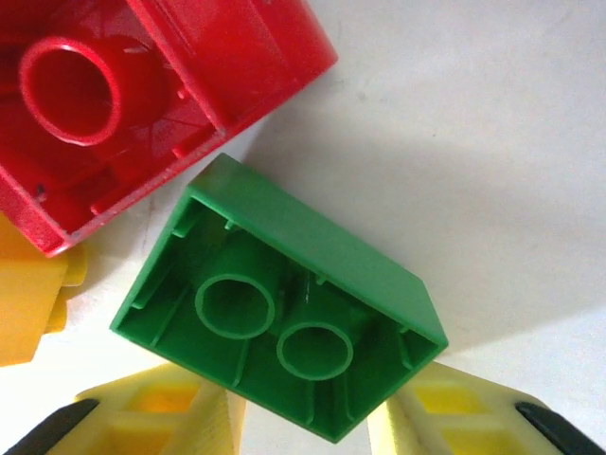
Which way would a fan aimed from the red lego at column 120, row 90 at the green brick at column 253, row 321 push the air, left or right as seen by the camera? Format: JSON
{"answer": "right"}

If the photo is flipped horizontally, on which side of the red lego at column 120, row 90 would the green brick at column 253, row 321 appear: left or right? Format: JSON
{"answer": "left"}

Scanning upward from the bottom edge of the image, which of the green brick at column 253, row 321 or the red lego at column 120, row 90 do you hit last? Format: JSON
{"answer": "the red lego"}

